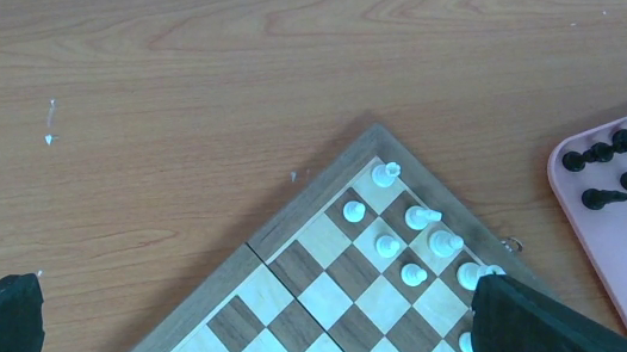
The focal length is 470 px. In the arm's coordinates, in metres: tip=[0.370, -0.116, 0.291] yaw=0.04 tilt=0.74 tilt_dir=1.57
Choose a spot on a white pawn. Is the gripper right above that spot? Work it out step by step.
White pawn: pixel (418, 216)
Spot straight below the gripper: (242, 290)
Error right in the picture ≈ 0.130 m
Error up in the picture ≈ 0.053 m
Picture right, in the arm's axes = (cos(yaw), sin(yaw)) = (cos(0.04), sin(0.04)) = (0.999, 0.040)
Picture up, in the arm's axes = (-sin(yaw), cos(yaw)) = (-0.040, 0.999)
Move = error right × picture right + error up × picture up = 0.130 × (0.999, 0.040) + 0.053 × (-0.040, 0.999) = (0.128, 0.058) m
Goal = tip + move = (0.370, -0.116) + (0.128, 0.058) = (0.498, -0.058) m
Length of the move = √(0.128² + 0.058²) = 0.141 m
Lined up (within 0.02 m)? 0.141 ≥ 0.02, so no
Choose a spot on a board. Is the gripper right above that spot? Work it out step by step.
Board: pixel (308, 327)
Spot straight below the gripper: (242, 290)
Error right in the picture ≈ 0.047 m
Error up in the picture ≈ -0.025 m
Picture right, in the arm's axes = (cos(yaw), sin(yaw)) = (cos(0.04), sin(0.04)) = (0.999, 0.040)
Picture up, in the arm's axes = (-sin(yaw), cos(yaw)) = (-0.040, 0.999)
Move = error right × picture right + error up × picture up = 0.047 × (0.999, 0.040) + (-0.025) × (-0.040, 0.999) = (0.048, -0.023) m
Goal = tip + move = (0.370, -0.116) + (0.048, -0.023) = (0.418, -0.139) m
Length of the move = √(0.048² + (-0.023)²) = 0.053 m
Lined up (within 0.02 m)? 0.053 ≥ 0.02, so no
